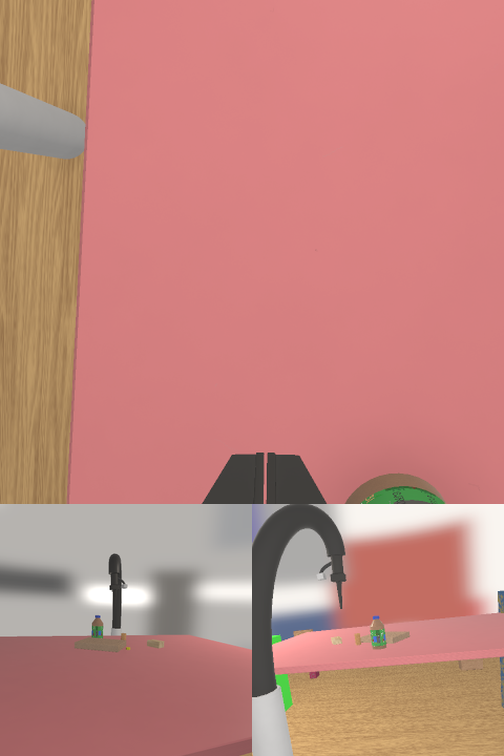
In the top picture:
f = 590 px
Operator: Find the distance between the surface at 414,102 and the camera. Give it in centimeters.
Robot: ~31.5cm.
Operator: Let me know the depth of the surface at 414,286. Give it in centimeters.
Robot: ~32.6cm.
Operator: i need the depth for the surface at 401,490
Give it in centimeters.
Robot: ~31.9cm.
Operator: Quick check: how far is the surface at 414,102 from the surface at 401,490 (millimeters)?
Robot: ~211mm.
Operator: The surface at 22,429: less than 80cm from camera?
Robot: No.
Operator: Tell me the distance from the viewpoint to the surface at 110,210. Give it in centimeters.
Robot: ~32.2cm.
